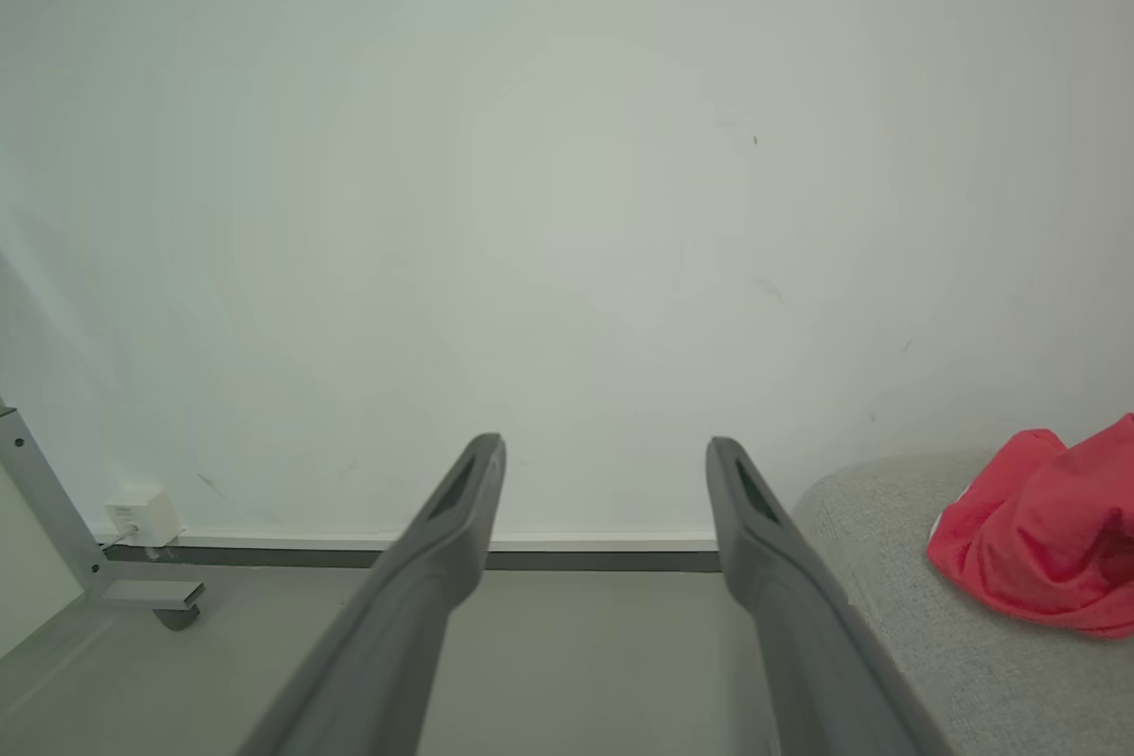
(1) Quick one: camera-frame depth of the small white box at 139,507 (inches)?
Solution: 29.5
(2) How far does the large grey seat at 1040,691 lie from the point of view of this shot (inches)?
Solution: 8.8
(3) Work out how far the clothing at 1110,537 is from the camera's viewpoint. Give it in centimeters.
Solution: 23.1
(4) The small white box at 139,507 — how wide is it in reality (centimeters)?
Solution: 8.7
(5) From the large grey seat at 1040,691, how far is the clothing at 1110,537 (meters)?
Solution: 0.080
